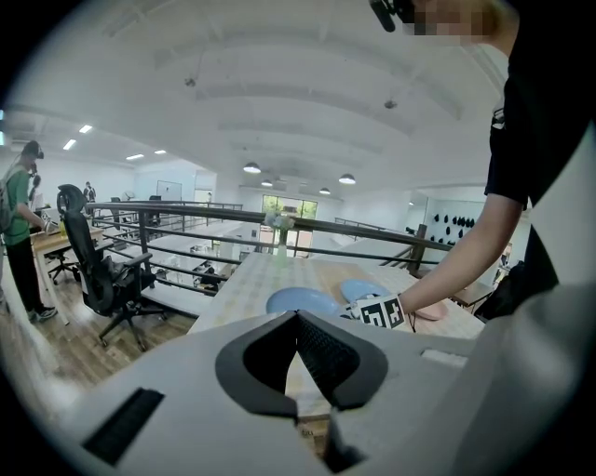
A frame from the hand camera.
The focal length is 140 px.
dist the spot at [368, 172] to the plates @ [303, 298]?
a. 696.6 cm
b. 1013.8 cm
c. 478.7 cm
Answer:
c
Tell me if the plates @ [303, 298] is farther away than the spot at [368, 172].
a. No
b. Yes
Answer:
a
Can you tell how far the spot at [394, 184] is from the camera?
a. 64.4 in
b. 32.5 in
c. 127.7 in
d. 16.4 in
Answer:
c
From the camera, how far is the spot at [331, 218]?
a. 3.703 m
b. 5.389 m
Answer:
b
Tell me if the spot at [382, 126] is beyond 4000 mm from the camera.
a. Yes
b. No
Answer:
b
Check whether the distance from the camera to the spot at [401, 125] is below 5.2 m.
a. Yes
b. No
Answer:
a
